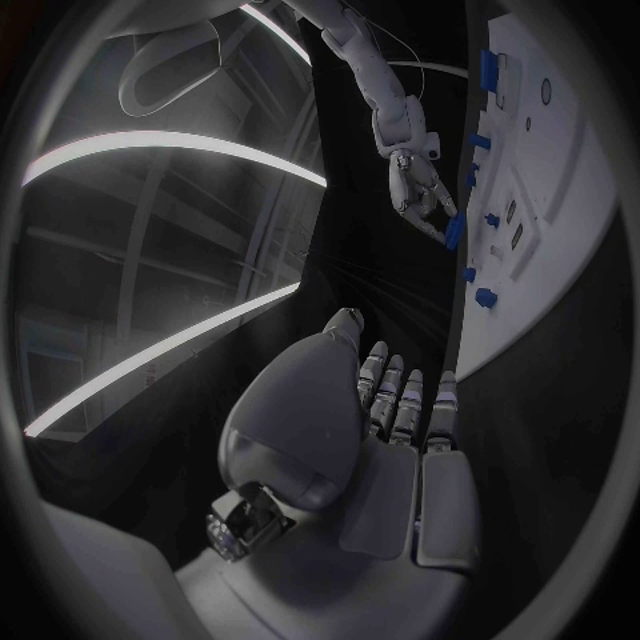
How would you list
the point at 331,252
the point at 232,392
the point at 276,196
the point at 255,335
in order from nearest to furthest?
1. the point at 232,392
2. the point at 255,335
3. the point at 331,252
4. the point at 276,196

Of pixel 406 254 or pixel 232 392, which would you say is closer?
pixel 232 392

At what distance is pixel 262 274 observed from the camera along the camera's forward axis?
2488mm

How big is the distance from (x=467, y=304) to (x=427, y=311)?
0.889 m

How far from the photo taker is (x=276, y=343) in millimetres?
1111

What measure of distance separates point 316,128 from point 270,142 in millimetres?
994

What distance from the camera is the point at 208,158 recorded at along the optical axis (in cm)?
153.9

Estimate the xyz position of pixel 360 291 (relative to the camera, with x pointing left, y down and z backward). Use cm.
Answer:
(-25.6, -16.4, -122.5)

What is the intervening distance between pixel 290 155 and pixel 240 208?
1035mm

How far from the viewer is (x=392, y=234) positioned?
3.978ft

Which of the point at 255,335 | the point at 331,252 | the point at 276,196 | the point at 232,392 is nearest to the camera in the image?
the point at 232,392

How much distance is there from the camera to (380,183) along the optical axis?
1217mm

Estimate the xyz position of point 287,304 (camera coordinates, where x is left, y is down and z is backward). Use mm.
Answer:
(271, -102, -1373)

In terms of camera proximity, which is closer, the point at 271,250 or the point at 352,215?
the point at 352,215

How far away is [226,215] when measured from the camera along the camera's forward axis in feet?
6.364

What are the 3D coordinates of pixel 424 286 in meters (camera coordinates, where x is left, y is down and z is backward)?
(-0.652, -0.183, -1.064)

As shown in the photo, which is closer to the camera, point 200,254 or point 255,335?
point 255,335

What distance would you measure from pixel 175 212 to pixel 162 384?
1.593m

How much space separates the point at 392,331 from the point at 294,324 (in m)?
0.655

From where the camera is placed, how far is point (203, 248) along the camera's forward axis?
1.810 m

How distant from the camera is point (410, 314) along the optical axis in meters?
1.037

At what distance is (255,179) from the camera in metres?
2.120

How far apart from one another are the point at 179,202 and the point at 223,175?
60.9 cm
